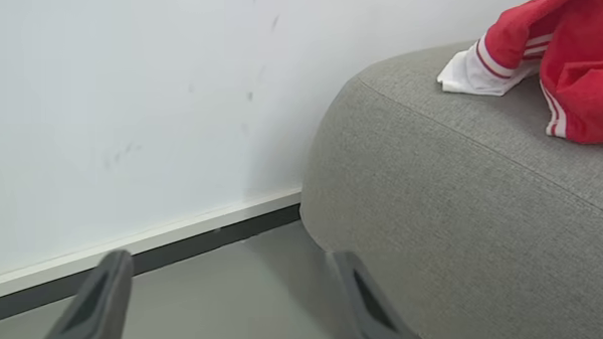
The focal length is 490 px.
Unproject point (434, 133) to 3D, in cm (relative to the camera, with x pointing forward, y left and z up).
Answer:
(52.5, -13.3, 3.4)

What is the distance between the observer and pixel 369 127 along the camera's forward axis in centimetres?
57.4

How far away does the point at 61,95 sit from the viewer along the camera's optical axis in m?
0.530

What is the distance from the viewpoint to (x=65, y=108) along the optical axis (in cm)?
53.8

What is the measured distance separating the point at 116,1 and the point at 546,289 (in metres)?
0.507

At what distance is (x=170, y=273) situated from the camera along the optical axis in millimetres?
709

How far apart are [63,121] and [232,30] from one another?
238 mm

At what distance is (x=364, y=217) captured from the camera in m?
0.579

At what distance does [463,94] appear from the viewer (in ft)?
1.790

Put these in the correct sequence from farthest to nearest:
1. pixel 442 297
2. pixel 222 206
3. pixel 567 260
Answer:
pixel 222 206
pixel 442 297
pixel 567 260

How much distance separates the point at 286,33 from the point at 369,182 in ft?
0.821

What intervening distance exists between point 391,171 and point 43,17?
397 mm

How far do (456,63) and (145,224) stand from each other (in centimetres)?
44.0

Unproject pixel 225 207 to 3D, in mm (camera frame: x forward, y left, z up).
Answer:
(753, 116, -60)

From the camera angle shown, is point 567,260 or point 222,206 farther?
point 222,206

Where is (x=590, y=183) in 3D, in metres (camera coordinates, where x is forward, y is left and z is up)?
(0.439, -0.239, -0.014)

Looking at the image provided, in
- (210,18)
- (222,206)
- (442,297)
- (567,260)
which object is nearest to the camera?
(567,260)

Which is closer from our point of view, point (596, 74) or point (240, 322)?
point (596, 74)

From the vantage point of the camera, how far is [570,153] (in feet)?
1.518

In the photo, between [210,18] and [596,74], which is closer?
[596,74]

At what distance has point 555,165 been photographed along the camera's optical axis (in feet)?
1.503

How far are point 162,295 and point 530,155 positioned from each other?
1.603 ft

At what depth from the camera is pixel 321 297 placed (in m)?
0.721
